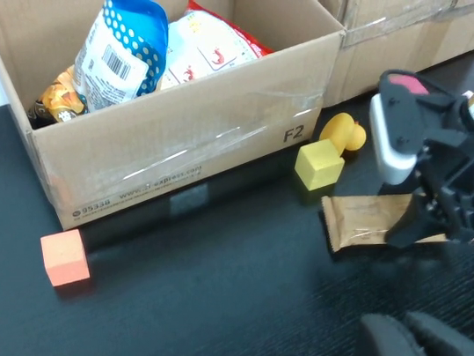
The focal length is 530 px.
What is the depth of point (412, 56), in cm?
64.6
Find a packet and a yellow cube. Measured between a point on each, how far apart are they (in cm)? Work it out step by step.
Packet: pixel (357, 220), depth ≈ 56.4 cm
Yellow cube: pixel (318, 167), depth ≈ 58.0 cm
Difference in the image plane ≈ 6.8 cm
Depth difference = 58.0 - 56.4 = 1.6 cm
Total distance = √(difference in the image plane² + depth difference²) = √(6.8² + 1.6²) = 7.0 cm
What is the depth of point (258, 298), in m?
0.519
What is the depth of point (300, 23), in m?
0.580
